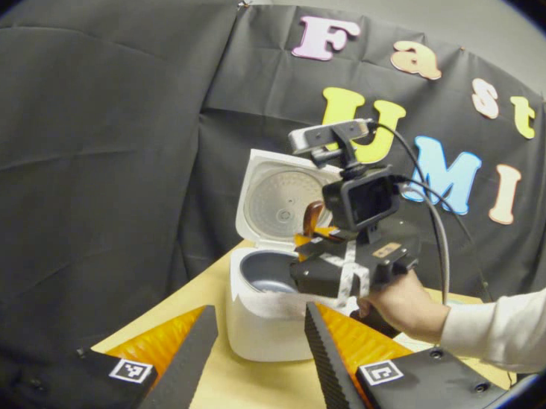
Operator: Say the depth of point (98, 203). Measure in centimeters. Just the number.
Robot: 36.0
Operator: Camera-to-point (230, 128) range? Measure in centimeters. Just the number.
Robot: 53.3
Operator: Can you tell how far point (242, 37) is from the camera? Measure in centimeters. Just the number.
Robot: 46.4
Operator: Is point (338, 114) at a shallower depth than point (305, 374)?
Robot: Nope
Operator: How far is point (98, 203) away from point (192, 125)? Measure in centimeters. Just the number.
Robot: 29.7
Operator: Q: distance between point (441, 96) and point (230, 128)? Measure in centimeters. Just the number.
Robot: 51.9
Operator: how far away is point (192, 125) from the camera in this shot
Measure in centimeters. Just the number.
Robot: 51.9
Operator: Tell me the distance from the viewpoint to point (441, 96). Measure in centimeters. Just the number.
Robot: 38.9
